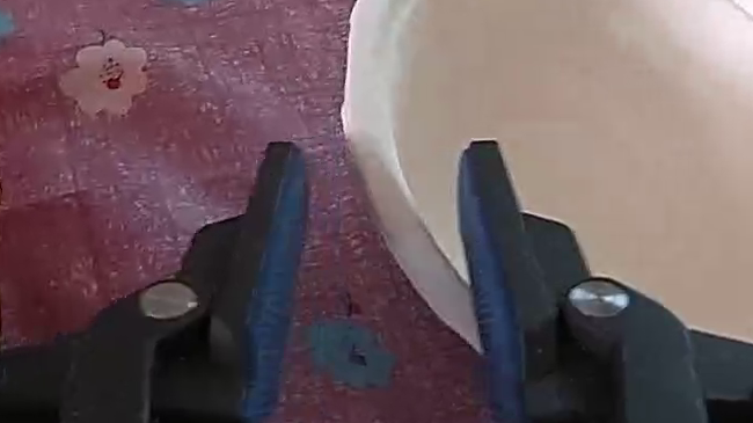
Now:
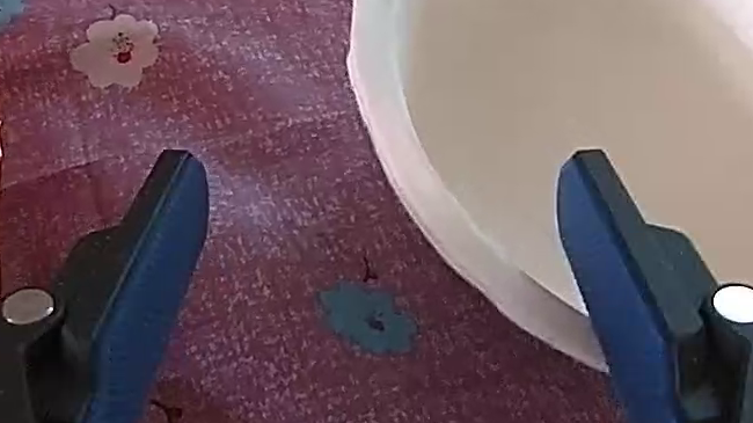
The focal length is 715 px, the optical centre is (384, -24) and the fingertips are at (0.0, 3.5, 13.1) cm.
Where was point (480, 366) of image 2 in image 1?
[456, 401]
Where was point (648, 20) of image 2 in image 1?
[630, 64]
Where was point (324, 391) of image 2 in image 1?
out of view
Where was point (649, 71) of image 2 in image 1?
[630, 118]
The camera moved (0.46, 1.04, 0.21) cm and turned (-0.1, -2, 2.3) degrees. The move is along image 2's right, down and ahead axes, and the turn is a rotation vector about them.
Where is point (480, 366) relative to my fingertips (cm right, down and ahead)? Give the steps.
In image 1: (456, 401)
Lens distortion: too large to triangulate
Depth ≈ 14.0 cm
Right of the camera ≈ 2.1 cm
Down from the camera ≈ 8.6 cm
Offset = (right, down, depth) - fingertips = (2.1, 8.6, 14.0) - (0.0, 3.5, 13.1) = (2.1, 5.1, 0.9) cm
Would the fingertips close on that exact spot? no
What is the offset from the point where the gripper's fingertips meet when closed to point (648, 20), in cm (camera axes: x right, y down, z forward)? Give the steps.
In image 1: (630, 64)
Lens distortion: too large to triangulate
Depth ≈ 18.3 cm
Right of the camera ≈ 7.1 cm
Down from the camera ≈ 1.2 cm
Offset = (right, down, depth) - fingertips = (7.1, 1.2, 18.3) - (0.0, 3.5, 13.1) = (7.1, -2.3, 5.2) cm
Would the fingertips close on that exact spot? no
